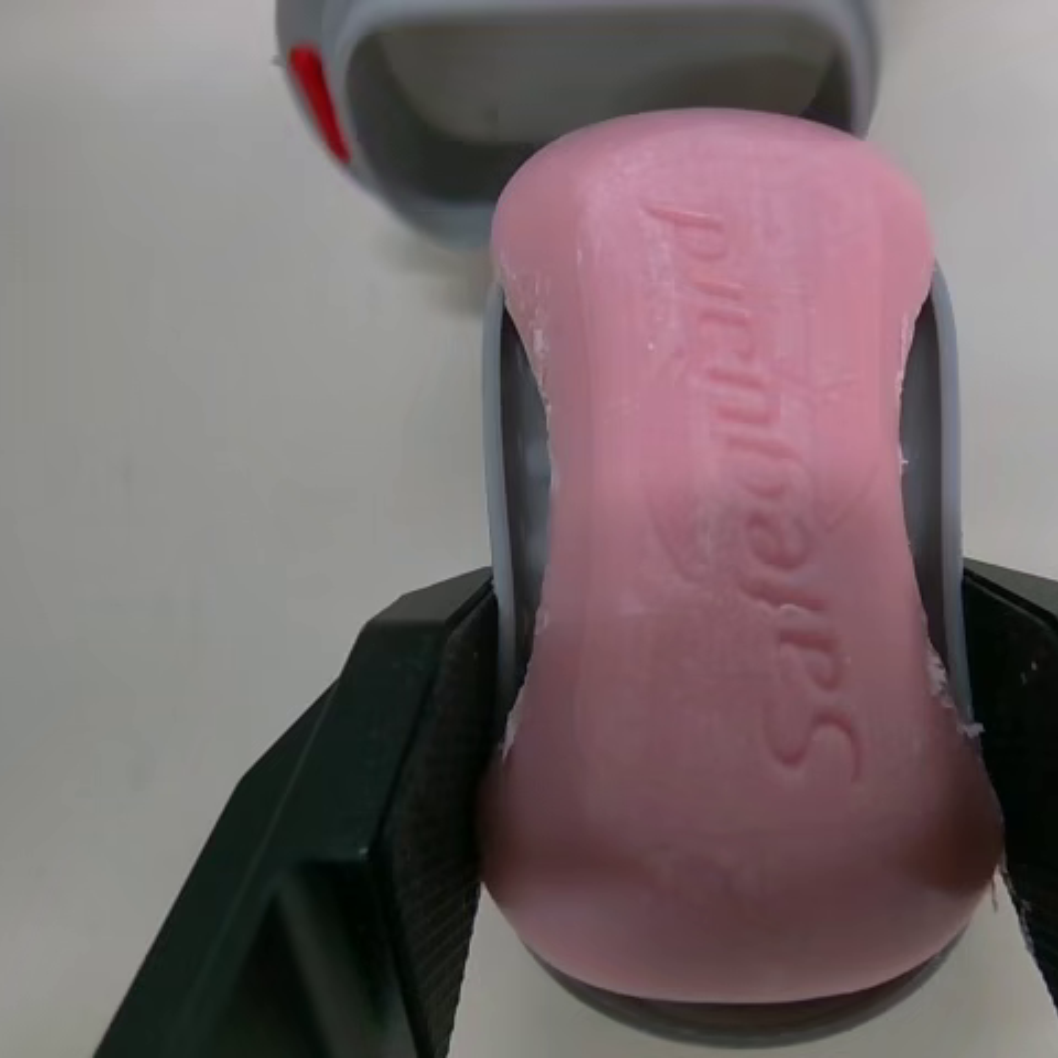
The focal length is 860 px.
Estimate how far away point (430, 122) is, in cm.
10.1
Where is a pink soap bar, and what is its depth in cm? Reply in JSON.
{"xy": [739, 805], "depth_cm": 7.0}
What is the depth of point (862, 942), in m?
0.069
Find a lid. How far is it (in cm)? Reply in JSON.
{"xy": [430, 98], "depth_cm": 9.8}
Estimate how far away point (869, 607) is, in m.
0.073
